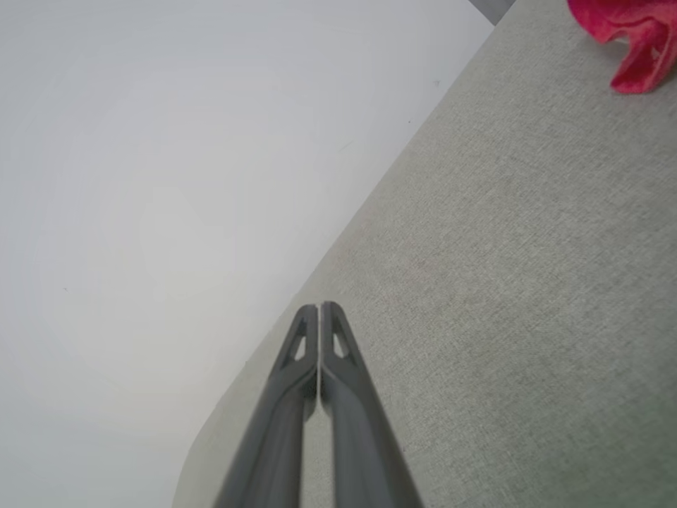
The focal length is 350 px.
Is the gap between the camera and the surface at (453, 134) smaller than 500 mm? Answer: Yes.
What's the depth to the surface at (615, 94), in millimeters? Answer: 194 mm.
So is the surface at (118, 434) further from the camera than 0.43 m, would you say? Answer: Yes.
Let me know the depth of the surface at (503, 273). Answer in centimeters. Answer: 20.3 cm.
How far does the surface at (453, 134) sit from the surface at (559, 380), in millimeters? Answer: 226 mm.
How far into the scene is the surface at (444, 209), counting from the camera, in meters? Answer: 0.271 m.
